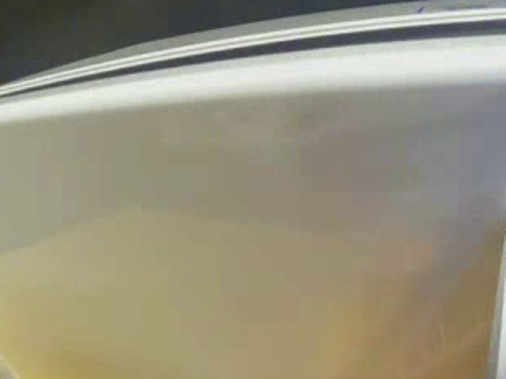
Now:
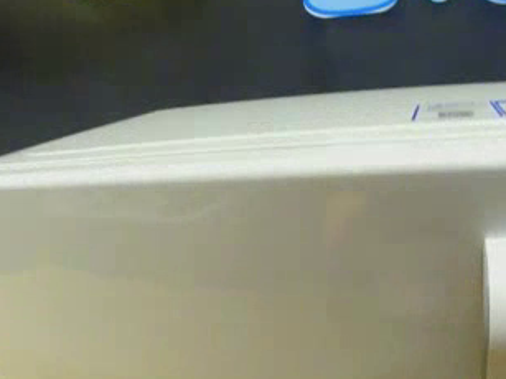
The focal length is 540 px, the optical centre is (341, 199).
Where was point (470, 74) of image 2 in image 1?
out of view
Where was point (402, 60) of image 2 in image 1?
out of view
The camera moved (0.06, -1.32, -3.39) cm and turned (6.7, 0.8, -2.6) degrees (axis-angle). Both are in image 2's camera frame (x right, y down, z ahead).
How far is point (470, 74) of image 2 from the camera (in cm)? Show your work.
In image 1: out of view, so can't triangulate
Depth ≈ 59.3 cm
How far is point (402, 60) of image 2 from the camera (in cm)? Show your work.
In image 1: out of view, so can't triangulate
Depth ≈ 60.7 cm
